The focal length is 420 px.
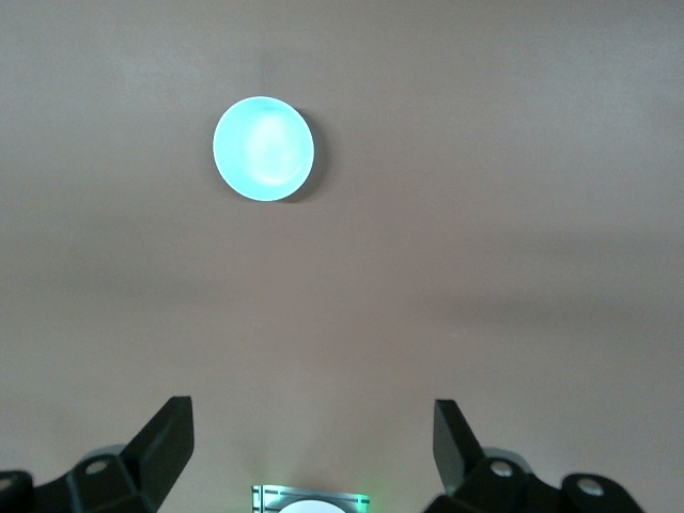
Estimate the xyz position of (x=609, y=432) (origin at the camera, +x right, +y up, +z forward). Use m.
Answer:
(0.395, -0.259, 0.610)

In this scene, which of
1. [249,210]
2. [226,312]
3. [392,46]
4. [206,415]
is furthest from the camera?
[206,415]

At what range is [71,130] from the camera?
53.6 cm

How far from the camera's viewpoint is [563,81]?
481 millimetres

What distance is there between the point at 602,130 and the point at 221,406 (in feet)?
2.137

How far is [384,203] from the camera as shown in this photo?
21.15 inches

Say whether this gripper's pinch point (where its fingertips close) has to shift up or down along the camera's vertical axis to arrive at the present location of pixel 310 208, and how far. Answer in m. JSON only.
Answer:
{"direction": "up", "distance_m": 0.125}

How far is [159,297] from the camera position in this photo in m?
0.597

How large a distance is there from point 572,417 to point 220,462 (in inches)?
21.84

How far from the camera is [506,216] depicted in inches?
20.90

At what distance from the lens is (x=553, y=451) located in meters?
0.626

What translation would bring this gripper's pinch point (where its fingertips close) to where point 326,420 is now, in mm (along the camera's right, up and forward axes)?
(-17, -192, 475)

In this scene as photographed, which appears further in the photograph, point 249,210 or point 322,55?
point 249,210

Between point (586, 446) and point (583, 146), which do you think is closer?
point (583, 146)

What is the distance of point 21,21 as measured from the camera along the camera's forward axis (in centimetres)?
50.2

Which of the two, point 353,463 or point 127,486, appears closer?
point 127,486

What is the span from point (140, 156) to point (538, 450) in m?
0.714

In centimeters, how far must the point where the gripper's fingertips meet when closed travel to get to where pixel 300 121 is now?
39.0

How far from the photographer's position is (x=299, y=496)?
2.241ft

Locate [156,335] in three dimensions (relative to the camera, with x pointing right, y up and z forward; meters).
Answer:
(-0.281, -0.115, 0.616)

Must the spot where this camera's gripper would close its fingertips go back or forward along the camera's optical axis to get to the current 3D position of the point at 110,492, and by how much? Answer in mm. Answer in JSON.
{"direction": "back", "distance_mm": 67}

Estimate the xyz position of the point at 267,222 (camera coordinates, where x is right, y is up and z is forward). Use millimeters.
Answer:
(-103, 47, 555)

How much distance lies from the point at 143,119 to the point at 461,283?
18.43 inches

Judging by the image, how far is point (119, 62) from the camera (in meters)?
0.508

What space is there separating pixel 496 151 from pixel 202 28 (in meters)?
0.386

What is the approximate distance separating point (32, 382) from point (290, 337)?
43.2 centimetres

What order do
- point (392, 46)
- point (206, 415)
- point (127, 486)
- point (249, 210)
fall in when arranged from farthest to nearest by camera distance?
point (206, 415) → point (249, 210) → point (392, 46) → point (127, 486)
